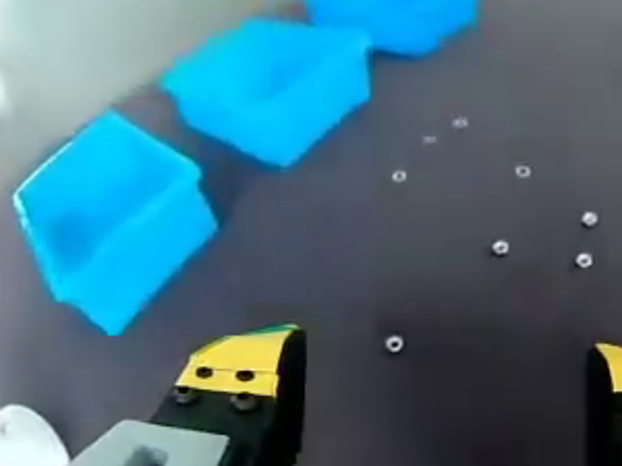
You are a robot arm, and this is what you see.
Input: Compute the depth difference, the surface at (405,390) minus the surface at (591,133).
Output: -5.5 cm
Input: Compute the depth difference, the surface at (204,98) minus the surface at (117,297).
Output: 7.3 cm
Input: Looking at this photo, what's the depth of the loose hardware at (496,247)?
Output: 22.4 cm
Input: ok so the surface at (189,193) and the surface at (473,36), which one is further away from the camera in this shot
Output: The surface at (473,36)
